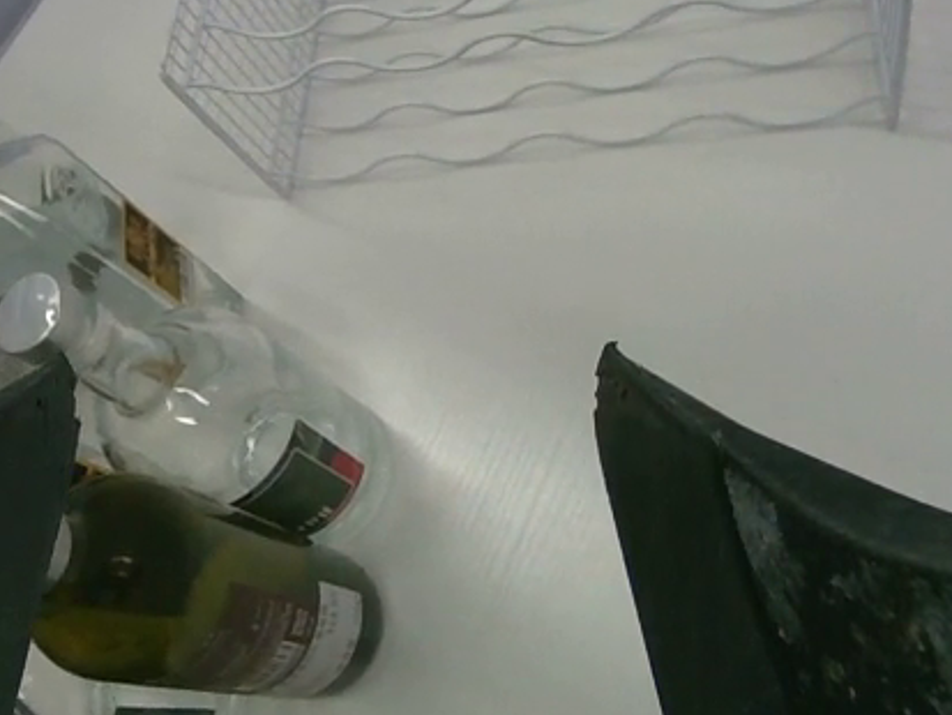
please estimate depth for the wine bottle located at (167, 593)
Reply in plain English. The distance between the lens and the wine bottle located at (167, 593) is 31.5 cm.
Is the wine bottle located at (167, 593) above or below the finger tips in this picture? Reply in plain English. The wine bottle located at (167, 593) appears below the finger tips in the picture.
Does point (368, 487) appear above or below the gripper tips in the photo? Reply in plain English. In the photo, point (368, 487) is below the gripper tips.
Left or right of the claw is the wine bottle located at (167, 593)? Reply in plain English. To center on the wine bottle located at (167, 593), the arm must translate left.
